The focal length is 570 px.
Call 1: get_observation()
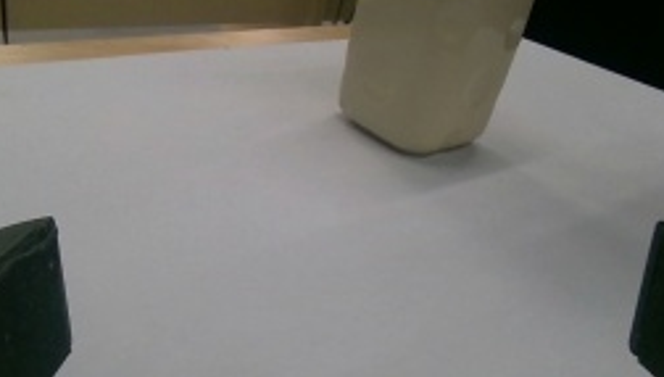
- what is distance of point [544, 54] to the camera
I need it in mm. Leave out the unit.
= 656
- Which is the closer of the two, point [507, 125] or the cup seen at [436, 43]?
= cup seen at [436, 43]
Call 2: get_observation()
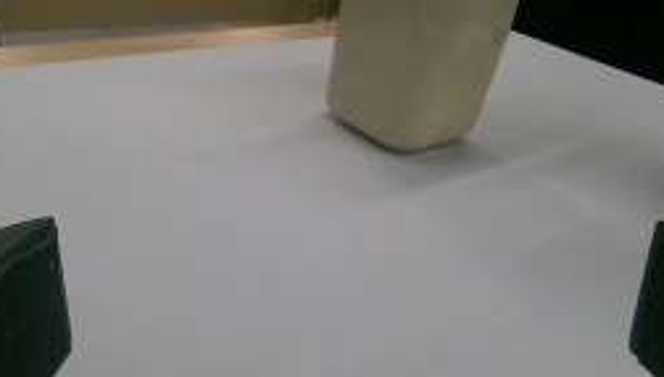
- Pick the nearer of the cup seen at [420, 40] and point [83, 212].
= point [83, 212]
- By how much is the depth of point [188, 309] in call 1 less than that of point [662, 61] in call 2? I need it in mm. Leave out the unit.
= 517
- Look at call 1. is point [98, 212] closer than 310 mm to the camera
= yes
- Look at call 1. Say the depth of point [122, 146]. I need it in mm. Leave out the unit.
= 304
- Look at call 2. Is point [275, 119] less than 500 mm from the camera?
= yes
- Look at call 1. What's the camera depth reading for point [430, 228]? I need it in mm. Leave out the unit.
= 295
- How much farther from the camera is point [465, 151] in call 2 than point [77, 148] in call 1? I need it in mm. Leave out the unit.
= 92
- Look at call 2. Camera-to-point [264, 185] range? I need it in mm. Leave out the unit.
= 298
